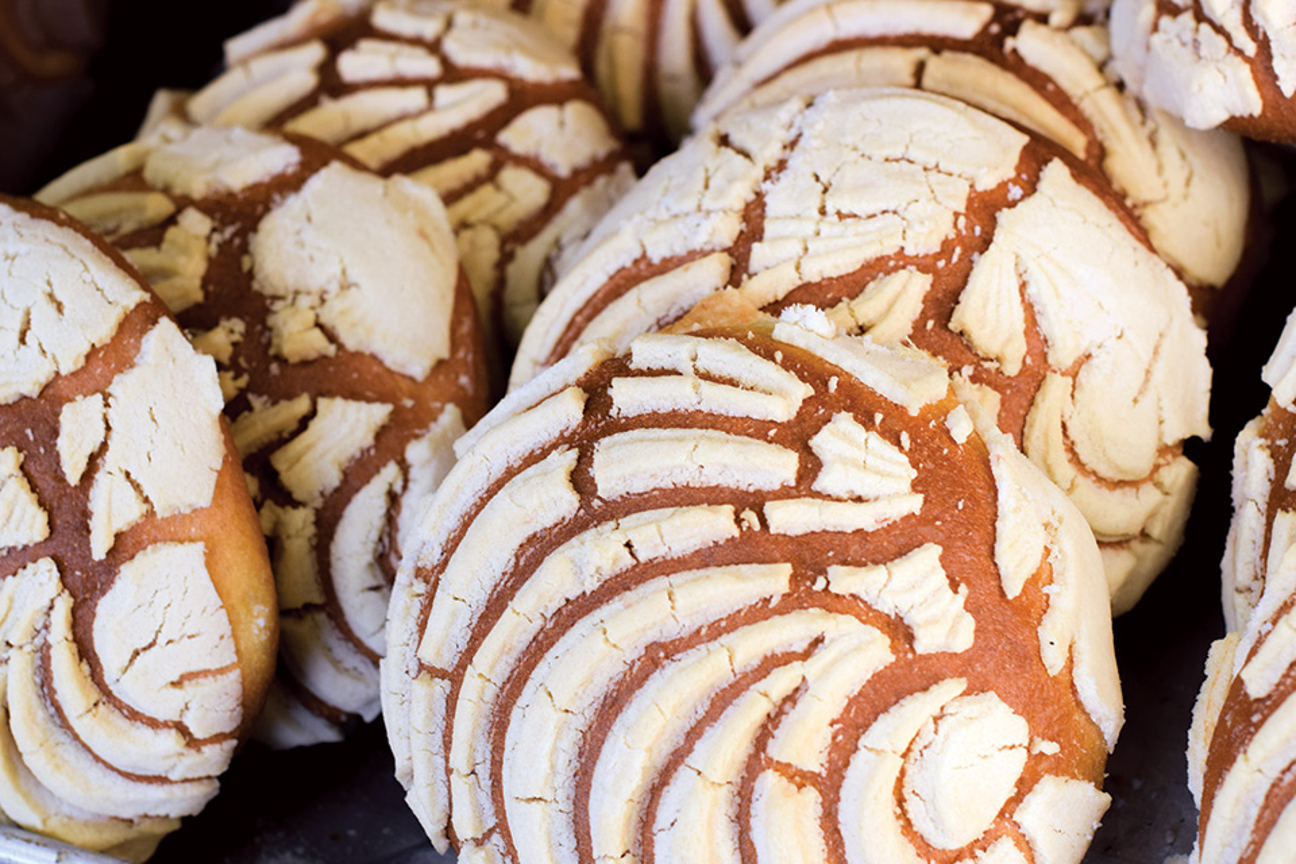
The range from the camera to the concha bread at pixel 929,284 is eleven inches.
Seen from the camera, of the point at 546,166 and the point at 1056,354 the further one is the point at 546,166.
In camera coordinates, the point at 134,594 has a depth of eleven inches.
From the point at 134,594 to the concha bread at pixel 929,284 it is five inches.
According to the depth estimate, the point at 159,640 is eleven inches from the camera.
